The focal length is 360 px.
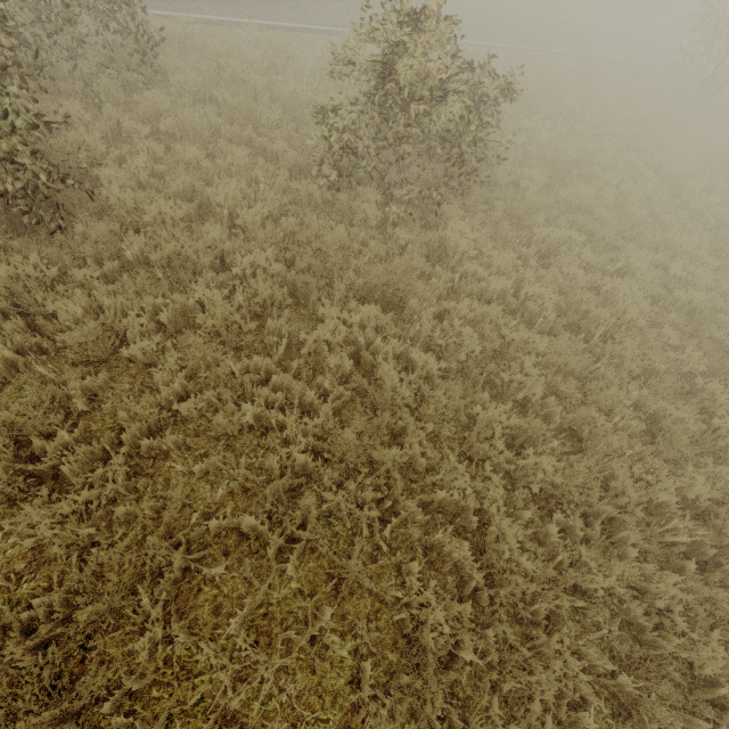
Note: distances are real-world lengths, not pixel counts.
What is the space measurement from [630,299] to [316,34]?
1339cm

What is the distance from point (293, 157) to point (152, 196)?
9.70ft

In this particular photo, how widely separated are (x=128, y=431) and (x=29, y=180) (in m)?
3.72

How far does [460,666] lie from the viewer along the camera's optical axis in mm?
2992

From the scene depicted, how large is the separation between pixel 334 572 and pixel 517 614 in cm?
183

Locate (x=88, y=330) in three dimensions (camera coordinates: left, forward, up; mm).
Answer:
(2833, 3738, 345)

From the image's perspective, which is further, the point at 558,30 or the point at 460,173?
the point at 558,30

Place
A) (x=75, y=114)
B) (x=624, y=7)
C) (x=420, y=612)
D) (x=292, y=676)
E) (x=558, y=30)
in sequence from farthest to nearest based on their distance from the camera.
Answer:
(x=624, y=7)
(x=558, y=30)
(x=75, y=114)
(x=420, y=612)
(x=292, y=676)

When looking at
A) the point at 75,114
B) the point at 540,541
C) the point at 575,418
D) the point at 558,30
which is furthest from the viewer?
the point at 558,30

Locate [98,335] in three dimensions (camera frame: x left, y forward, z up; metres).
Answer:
(2.89, 3.96, 0.32)

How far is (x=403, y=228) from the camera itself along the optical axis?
667 cm

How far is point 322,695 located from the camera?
2.92 metres

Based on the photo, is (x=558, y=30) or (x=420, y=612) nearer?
(x=420, y=612)

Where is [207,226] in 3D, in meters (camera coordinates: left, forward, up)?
(2.31, 5.38, 2.04)

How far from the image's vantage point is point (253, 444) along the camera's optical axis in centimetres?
399

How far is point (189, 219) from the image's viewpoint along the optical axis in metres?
5.89

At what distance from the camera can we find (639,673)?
326cm

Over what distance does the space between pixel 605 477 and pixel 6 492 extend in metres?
6.22

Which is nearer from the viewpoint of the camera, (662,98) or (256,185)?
(256,185)

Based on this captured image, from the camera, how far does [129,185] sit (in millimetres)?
5742

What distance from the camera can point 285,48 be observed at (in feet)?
36.2

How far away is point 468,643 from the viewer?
10.2 feet

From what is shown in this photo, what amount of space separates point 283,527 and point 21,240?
191 inches
